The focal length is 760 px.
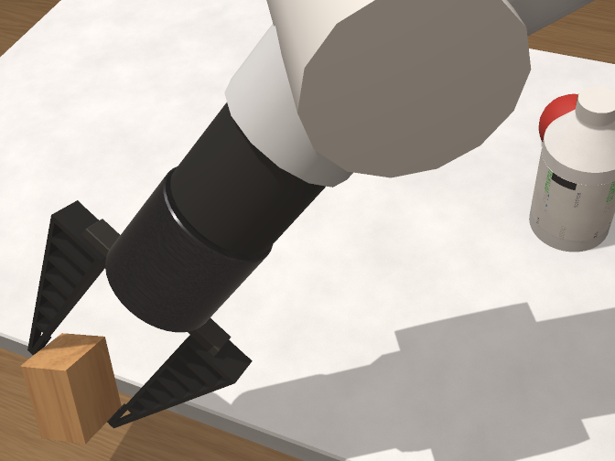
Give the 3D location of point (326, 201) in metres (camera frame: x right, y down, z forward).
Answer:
(0.017, -0.026, 0.700)

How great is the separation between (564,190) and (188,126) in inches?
15.15

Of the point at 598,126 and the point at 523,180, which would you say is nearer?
the point at 598,126

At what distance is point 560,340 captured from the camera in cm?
58.2

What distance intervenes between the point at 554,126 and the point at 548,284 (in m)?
0.128

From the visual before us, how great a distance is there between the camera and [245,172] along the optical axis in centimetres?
34.5

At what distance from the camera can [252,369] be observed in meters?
0.595

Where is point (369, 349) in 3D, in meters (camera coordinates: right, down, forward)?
(0.048, 0.093, 0.595)

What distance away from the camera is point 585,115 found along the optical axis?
21.68 inches

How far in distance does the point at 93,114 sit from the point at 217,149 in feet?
1.648

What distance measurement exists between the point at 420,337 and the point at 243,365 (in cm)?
20.7

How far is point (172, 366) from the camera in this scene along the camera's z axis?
43.5 cm

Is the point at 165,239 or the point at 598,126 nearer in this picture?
the point at 165,239

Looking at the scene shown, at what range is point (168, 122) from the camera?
79.2cm

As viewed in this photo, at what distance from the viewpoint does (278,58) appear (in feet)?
1.049

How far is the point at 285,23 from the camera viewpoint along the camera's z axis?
0.308m
